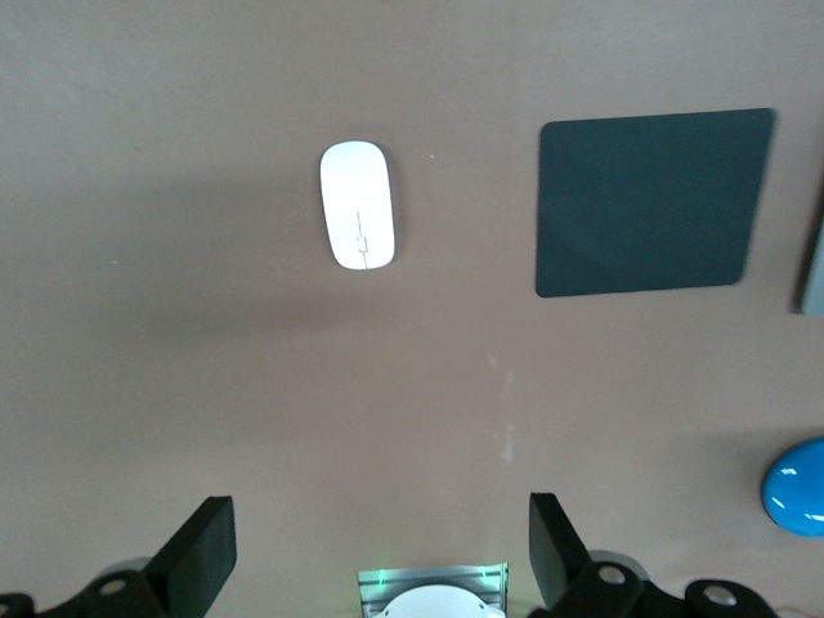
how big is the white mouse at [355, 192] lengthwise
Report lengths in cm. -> ~11.0 cm.
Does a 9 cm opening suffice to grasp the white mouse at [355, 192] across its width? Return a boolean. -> True
